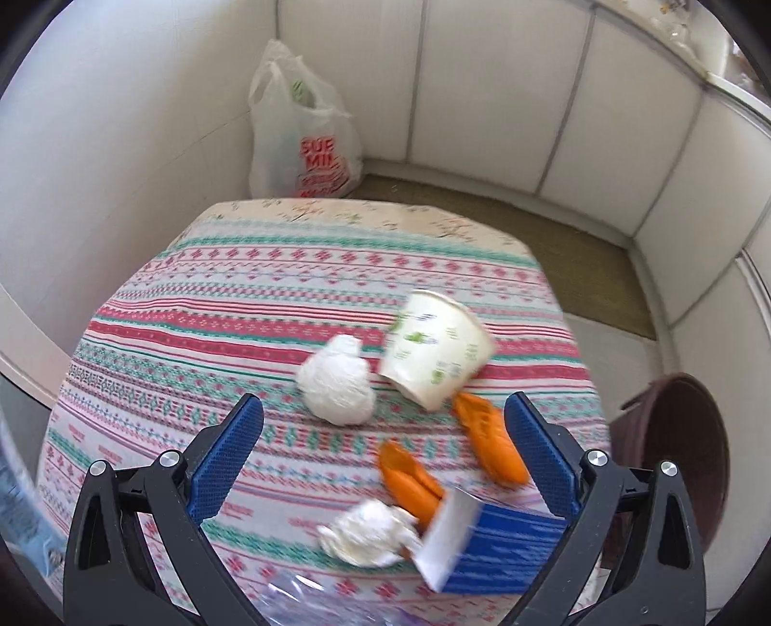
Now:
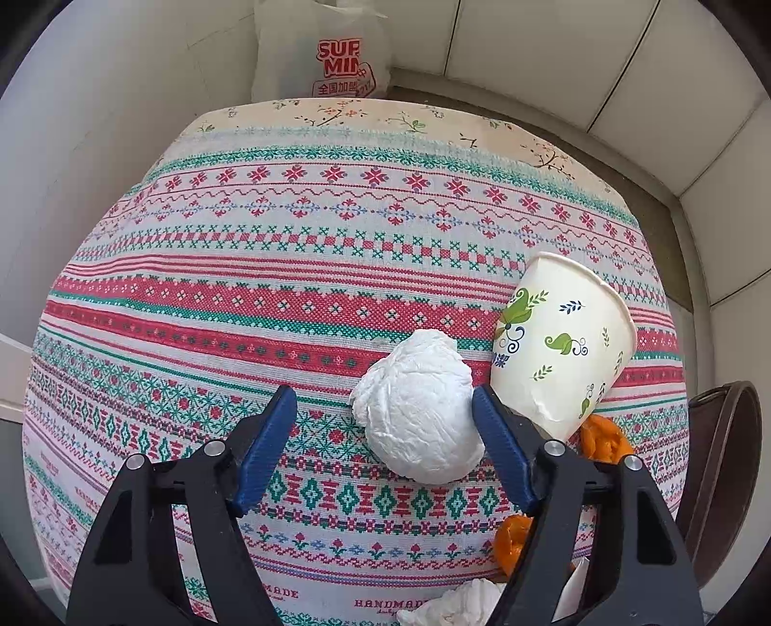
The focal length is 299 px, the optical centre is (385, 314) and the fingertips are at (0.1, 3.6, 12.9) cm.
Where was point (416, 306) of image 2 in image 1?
[339, 328]
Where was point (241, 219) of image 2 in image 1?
[241, 280]
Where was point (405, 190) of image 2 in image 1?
[340, 263]
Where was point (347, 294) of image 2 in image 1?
[300, 322]
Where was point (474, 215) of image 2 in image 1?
[383, 275]
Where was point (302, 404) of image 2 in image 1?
[268, 380]
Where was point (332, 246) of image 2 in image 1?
[293, 297]
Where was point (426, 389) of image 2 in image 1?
[338, 372]
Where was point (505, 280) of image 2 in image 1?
[398, 312]
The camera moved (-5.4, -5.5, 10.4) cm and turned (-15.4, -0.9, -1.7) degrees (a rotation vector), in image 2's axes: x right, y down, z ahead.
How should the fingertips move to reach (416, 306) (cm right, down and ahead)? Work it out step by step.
In image 1: (339, 328)
Lens distortion: small
Corrected for the turn = (339, 328) rotated by (15.4, 0.9, 1.7) degrees = (344, 245)
Shift in x = 344 - 416 = -72 px
Pixels from centre = 344 - 385 = -41 px
Depth = (focal length * move right - pixels from centre * move ahead) / shift = (299 * (-5.4) - (-41) * 10.4) / (-72) = (-1614.6 - (-426.4)) / (-72) = -1188.2 / (-72) = 16.5 cm
Right of the camera = (x - centre x) * depth / focal length = (416 - 385) * 16.5 / 299 = 1.7 cm
Down from the camera = (y - centre y) * depth / focal length = (306 - 314) * 16.5 / 299 = -0.4 cm
Offset = (right, down, depth) - fingertips = (1.7, -0.4, 16.5) - (0.1, 3.6, 12.9) = (1.6, -4.0, 3.6) cm
Between the fingers? no
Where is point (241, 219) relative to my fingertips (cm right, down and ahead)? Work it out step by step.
In image 1: (241, 280)
Lens distortion: too large to triangulate
Depth by eye: about 17.1 cm
Right of the camera: about -9.4 cm
Down from the camera: about -6.2 cm
Offset = (right, down, depth) - fingertips = (-9.4, -6.2, 17.1) - (0.1, 3.6, 12.9) = (-9.5, -9.8, 4.2) cm
Between the fingers? no
